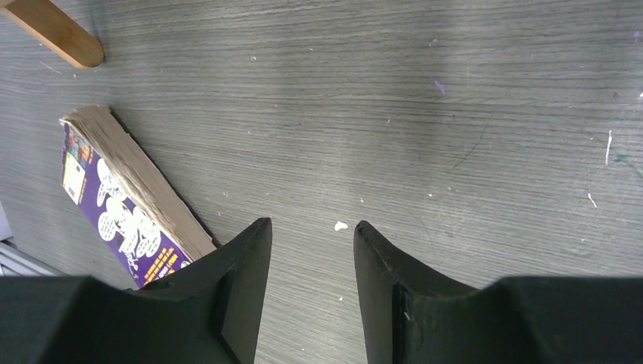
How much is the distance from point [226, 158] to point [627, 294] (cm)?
Looks like 25.7 cm.
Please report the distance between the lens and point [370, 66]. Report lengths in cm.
Maybe 19.1 cm.
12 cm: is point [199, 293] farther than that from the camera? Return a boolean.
False
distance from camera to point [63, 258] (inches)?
About 18.7 in from the camera.
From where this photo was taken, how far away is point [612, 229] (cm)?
Estimated at 16.1 cm.
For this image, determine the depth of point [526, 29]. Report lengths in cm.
Point [526, 29] sits about 15.3 cm away.
